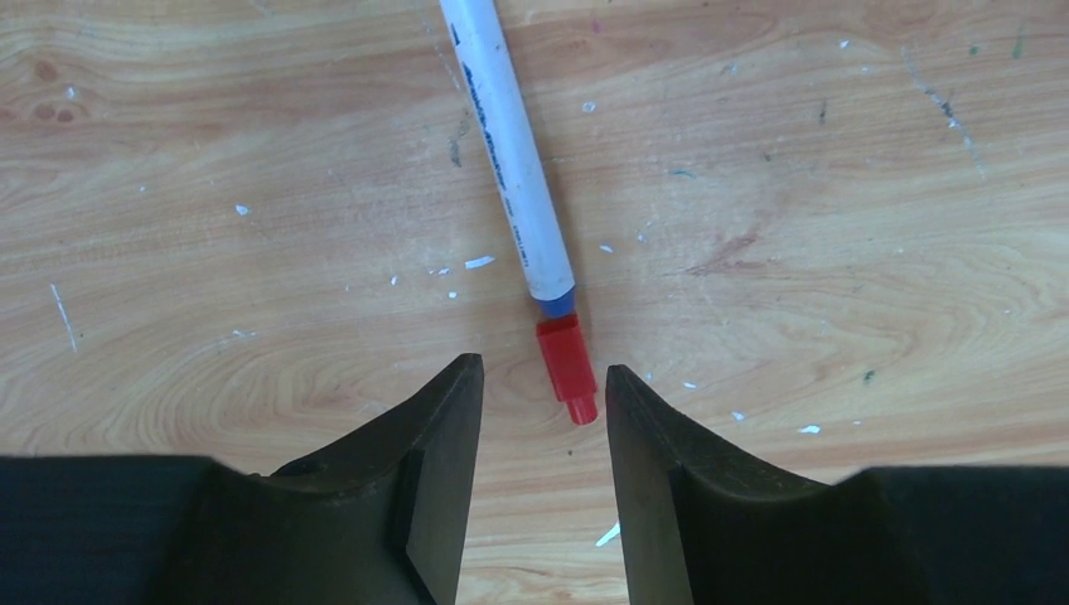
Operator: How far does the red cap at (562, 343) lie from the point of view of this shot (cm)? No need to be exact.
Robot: 16 centimeters
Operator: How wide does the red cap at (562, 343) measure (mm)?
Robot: 13 millimeters
